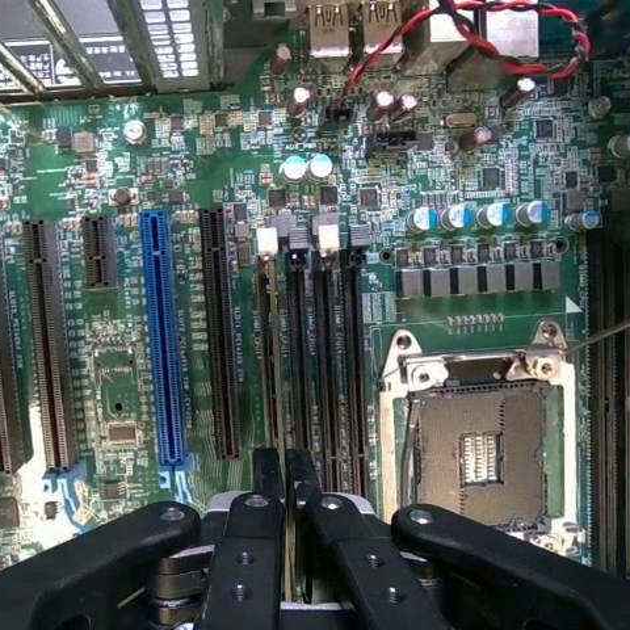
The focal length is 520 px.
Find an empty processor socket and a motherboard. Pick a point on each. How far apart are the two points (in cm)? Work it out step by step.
Empty processor socket: at (478, 448), depth ≈ 19.7 cm
Motherboard: at (126, 172), depth ≈ 18.7 cm
Gap in the image plane ≈ 16.8 cm
Depth gap = 19.7 - 18.7 = 1.0 cm
Distance = √(gap in the image plane² + depth gap²) = √(16.8² + 1.0²) = 16.8 cm
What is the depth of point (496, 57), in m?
0.16
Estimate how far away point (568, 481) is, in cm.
19.9
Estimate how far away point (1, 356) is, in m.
0.18
